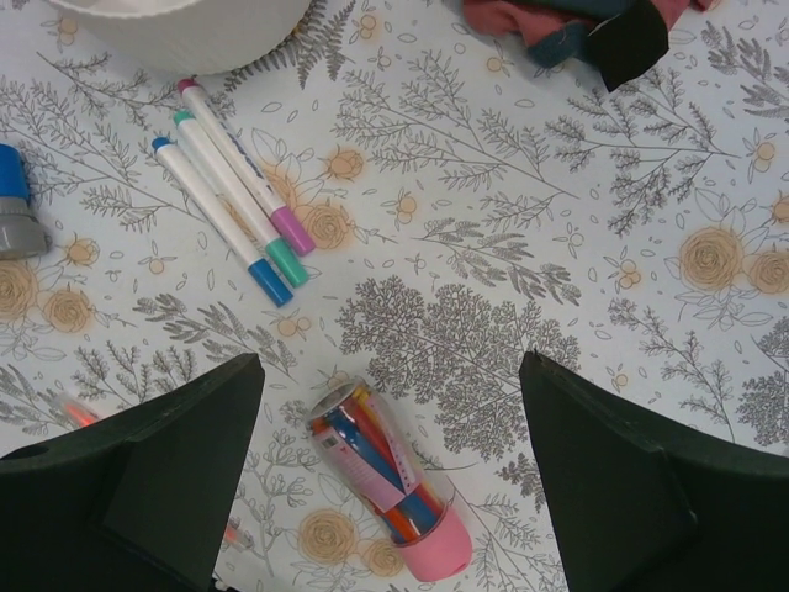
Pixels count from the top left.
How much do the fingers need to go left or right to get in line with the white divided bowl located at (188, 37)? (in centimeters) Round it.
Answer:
left 9 centimeters
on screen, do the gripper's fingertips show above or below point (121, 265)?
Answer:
below
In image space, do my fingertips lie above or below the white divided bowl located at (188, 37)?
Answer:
below
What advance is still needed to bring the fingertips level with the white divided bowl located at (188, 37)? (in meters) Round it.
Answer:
0.15 meters
